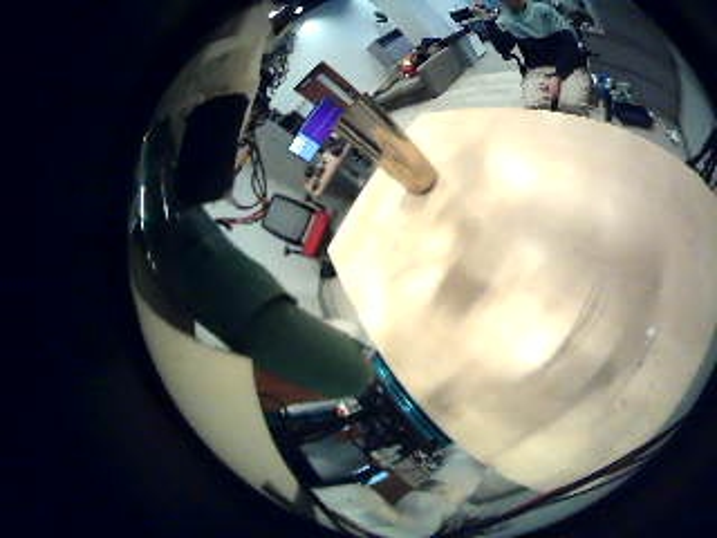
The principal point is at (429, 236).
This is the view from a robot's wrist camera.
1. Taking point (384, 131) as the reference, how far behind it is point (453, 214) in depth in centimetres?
8 centimeters
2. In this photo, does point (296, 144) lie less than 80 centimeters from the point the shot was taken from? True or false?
False
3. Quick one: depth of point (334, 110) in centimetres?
126 centimeters
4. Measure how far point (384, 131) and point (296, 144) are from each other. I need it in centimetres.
184 centimeters
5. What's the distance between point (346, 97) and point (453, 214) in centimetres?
409 centimeters
